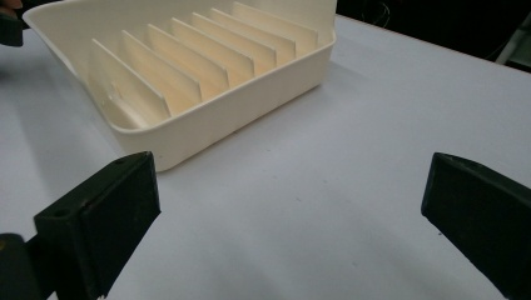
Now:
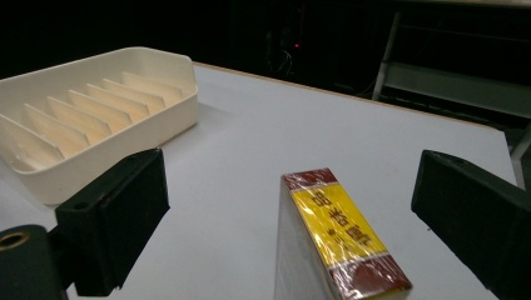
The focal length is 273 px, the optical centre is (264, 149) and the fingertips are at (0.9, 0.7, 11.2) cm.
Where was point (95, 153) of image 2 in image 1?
[208, 112]
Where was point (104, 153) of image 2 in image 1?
[217, 113]
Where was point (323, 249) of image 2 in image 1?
out of view
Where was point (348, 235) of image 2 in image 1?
out of view
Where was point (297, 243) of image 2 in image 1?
out of view
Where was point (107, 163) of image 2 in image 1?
[217, 128]
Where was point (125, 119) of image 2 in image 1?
[249, 68]
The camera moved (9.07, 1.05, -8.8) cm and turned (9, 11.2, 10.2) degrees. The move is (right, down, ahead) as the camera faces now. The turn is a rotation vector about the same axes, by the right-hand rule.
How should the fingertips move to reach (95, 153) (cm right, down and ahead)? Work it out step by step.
Match in image 1: (208, 112)
Lens distortion: small
Corrected for the turn = (208, 112) rotated by (-9, -11.2, -10.2) degrees = (148, 170)
Disparity in x = 148 - 95 = 53 px
Pixels from centre = 148 - 264 = -116 px
Depth = (focal length × move right - pixels from centre × move ahead) / disparity = (273 × 9.07 - (-116) × (-8.8)) / 53 = (2476.11 - 1020.8) / 53 = 1455.31 / 53 = 27.5 cm
Right of the camera ≈ -17.2 cm
Down from the camera ≈ 0.3 cm
Offset = (right, down, depth) - fingertips = (-17.2, 0.3, 27.5) - (0.9, 0.7, 11.2) = (-18.1, -0.4, 16.3) cm
Between the fingers? no
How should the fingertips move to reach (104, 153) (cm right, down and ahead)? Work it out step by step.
Match in image 1: (217, 113)
Lens distortion: small
Corrected for the turn = (217, 113) rotated by (-9, -11.2, -10.2) degrees = (158, 169)
Disparity in x = 158 - 104 = 54 px
Pixels from centre = 158 - 264 = -106 px
Depth = (focal length × move right - pixels from centre × move ahead) / disparity = (273 × 9.07 - (-106) × (-8.8)) / 54 = (2476.11 - 932.8) / 54 = 1543.31 / 54 = 28.6 cm
Right of the camera ≈ -16.9 cm
Down from the camera ≈ 0.4 cm
Offset = (right, down, depth) - fingertips = (-16.9, 0.4, 28.6) - (0.9, 0.7, 11.2) = (-17.8, -0.3, 17.4) cm
Between the fingers? no
